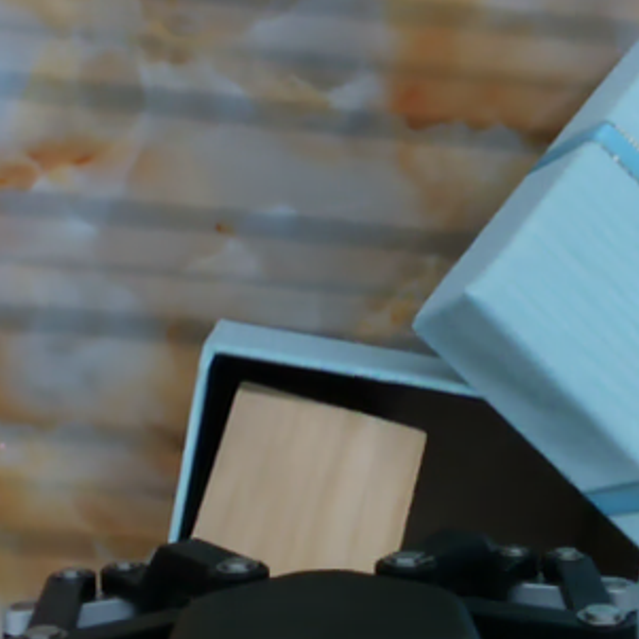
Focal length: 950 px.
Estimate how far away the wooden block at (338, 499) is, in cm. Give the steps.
Real size ≈ 5.8 cm
Endpoints: (215, 466), (406, 517)
Apparent size = √((406 − 215)² + (517 − 466)²) = 198 px
Depth = focal length × real size ÷ apparent size = 950 × 5.8 ÷ 198 = 27.8 cm
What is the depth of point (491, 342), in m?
0.25
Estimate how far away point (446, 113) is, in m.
0.34
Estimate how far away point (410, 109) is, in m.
0.34
